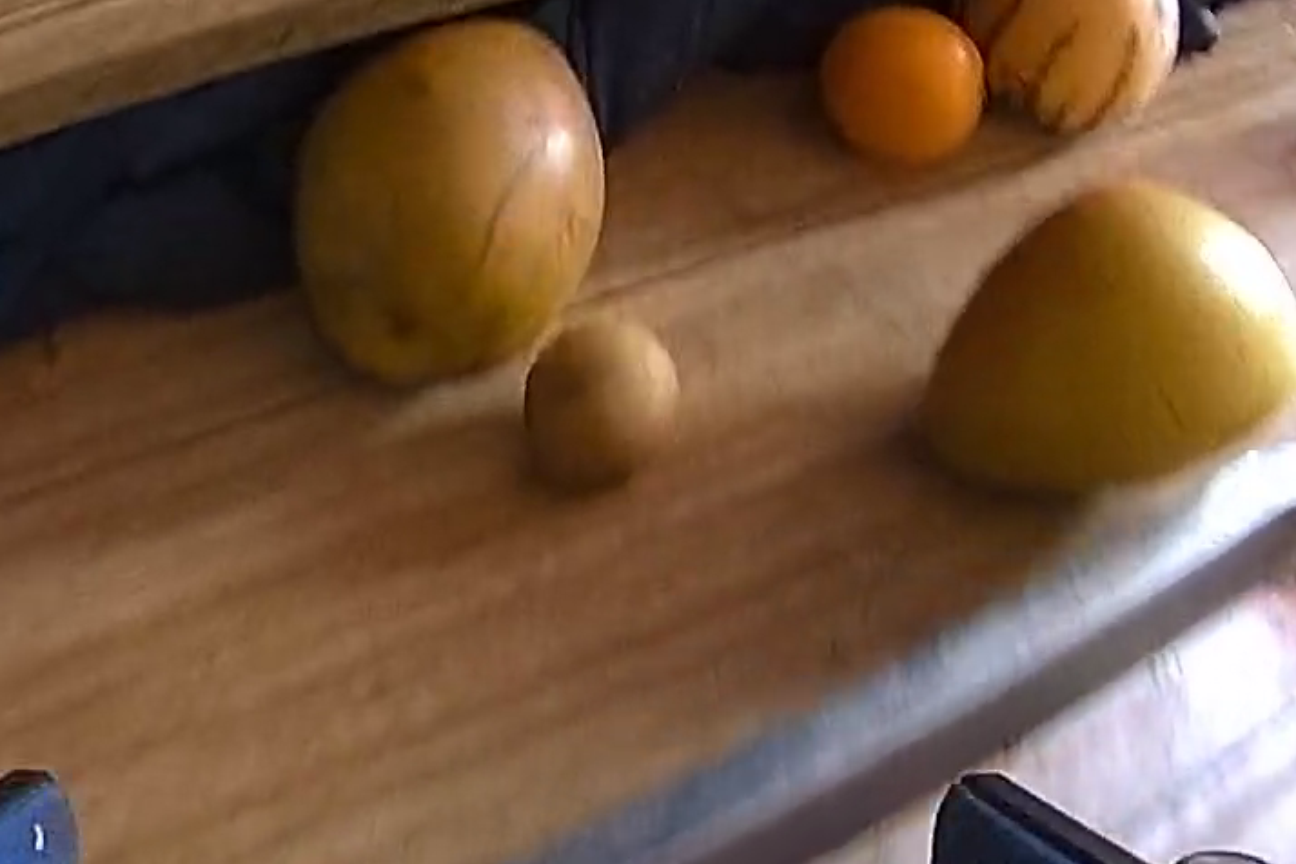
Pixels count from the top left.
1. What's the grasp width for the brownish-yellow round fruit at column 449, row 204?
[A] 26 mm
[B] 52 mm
B
